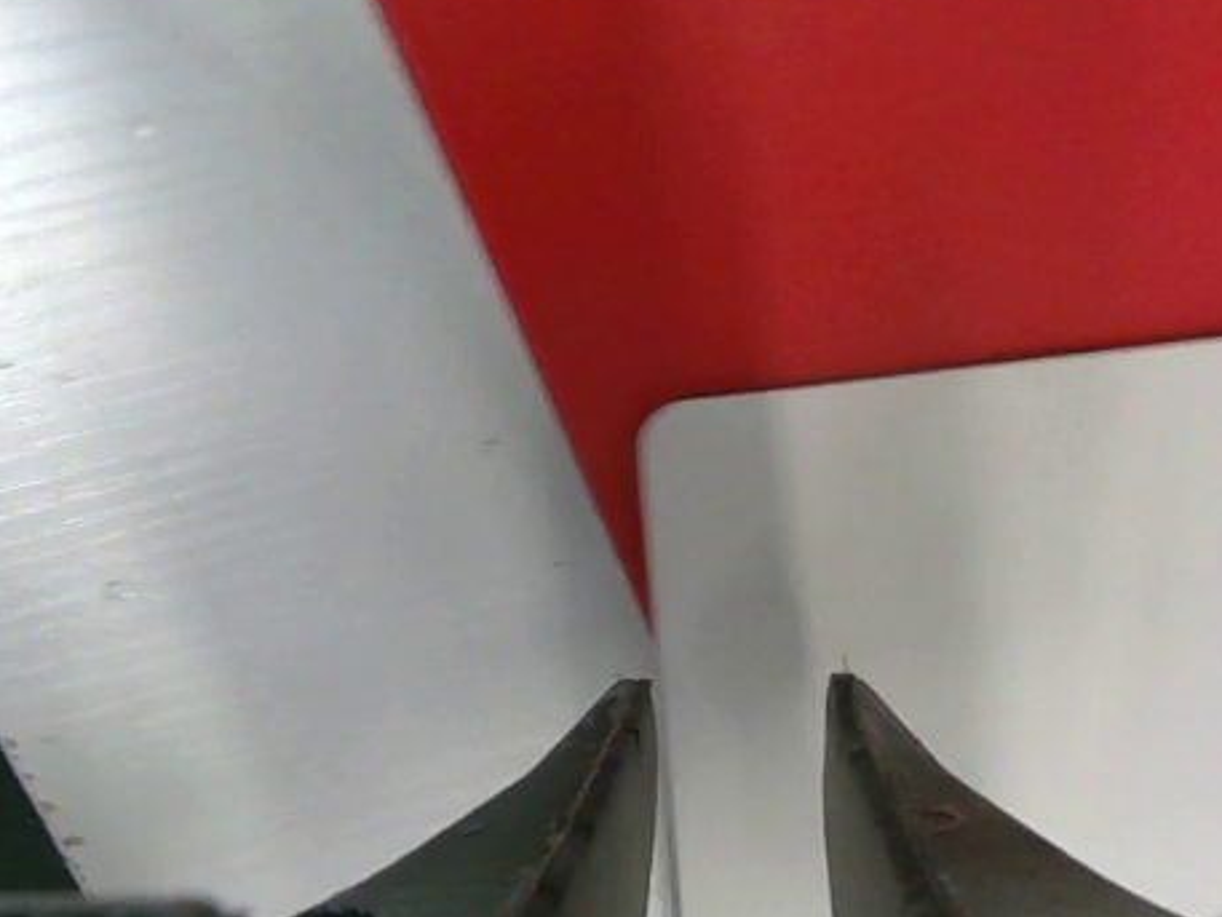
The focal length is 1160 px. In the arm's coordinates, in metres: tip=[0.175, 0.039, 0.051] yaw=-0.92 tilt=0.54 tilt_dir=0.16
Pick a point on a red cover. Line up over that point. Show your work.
Red cover: at (851, 145)
Going straight down, the gripper lands at: (683, 604)
Error right in the picture ~ 0.023 m
Error up in the picture ~ 0.067 m
Picture right, in the arm's axes = (cos(yaw), sin(yaw)) = (cos(-0.92), sin(-0.92)) = (0.606, -0.796)
Picture up, in the arm's axes = (-sin(yaw), cos(yaw)) = (0.796, 0.606)
Move = error right * picture right + error up * picture up = 0.023 * (0.606, -0.796) + 0.067 * (0.796, 0.606) = (0.067, 0.022) m
Goal = tip + move = (0.175, 0.039) + (0.067, 0.022) = (0.242, 0.061) m
Length of the move = sqrt(0.067**2 + 0.022**2) = 0.071 m
Lined up before moving (within 0.02 m)? 0.071 >= 0.02, so no
